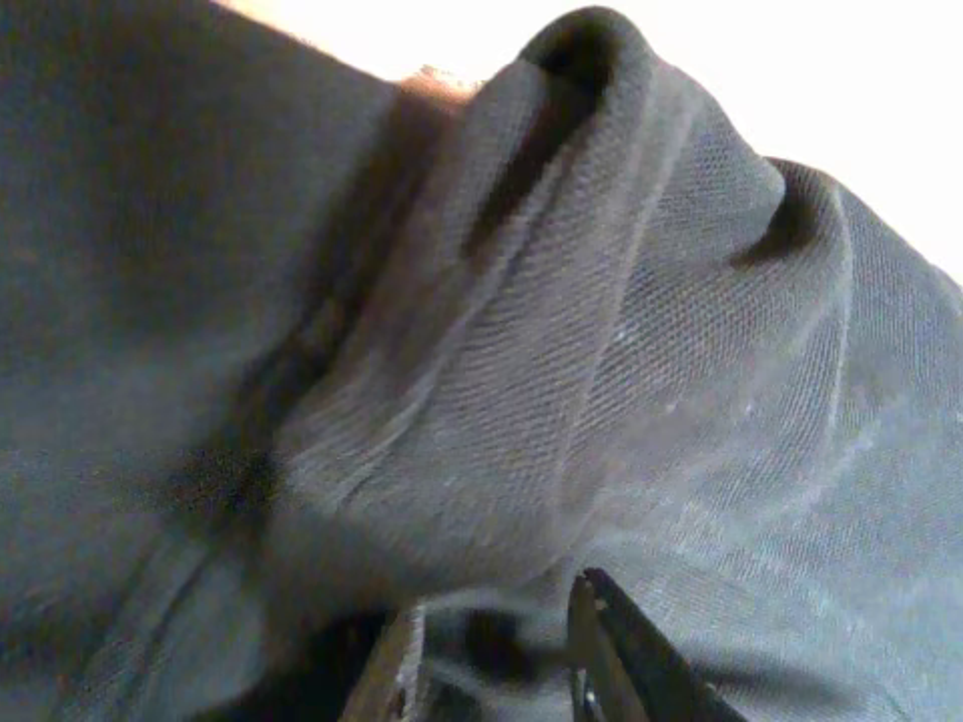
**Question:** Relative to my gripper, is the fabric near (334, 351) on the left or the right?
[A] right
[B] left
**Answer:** B

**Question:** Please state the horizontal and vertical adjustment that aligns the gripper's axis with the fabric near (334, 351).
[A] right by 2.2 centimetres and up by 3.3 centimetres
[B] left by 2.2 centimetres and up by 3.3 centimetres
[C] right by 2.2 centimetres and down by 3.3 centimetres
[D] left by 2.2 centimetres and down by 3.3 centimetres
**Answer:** B

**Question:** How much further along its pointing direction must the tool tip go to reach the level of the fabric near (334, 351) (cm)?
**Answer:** 1.2 centimetres

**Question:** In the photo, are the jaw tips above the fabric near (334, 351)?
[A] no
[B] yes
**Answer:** A

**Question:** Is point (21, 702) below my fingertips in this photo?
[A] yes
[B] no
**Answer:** A

